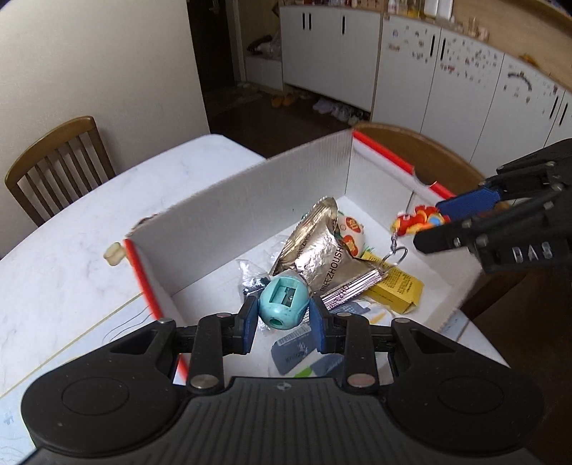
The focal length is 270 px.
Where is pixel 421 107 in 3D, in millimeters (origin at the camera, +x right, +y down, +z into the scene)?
(906, -869, 1447)

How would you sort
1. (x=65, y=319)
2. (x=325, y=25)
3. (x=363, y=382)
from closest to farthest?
1. (x=363, y=382)
2. (x=65, y=319)
3. (x=325, y=25)

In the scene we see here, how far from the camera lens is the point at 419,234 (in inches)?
6.37

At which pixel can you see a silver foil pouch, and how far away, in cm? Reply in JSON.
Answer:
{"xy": [322, 250], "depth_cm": 24.1}

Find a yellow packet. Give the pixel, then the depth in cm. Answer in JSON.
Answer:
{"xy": [393, 290], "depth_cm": 24.9}

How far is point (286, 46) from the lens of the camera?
76.92 inches

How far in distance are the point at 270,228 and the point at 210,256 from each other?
0.263 ft

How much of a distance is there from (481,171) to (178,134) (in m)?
1.80

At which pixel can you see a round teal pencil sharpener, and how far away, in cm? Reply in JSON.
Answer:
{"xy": [284, 304], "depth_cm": 14.4}

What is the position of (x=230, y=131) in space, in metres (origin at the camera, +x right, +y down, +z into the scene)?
(-0.442, -0.882, 2.045)

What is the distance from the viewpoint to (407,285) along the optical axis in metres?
0.25

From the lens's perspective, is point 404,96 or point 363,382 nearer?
point 363,382

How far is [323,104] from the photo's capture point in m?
2.17

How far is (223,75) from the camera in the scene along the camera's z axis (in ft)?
8.44

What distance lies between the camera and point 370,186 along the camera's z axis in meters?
0.33

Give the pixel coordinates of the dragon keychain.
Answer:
(417, 224)

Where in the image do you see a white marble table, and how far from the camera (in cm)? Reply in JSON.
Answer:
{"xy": [89, 229], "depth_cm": 36.7}

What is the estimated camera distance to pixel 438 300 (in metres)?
0.27

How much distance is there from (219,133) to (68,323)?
202.8cm

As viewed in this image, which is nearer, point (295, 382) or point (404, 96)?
point (295, 382)

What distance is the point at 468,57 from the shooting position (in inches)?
38.79

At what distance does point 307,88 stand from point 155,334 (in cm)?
248.3
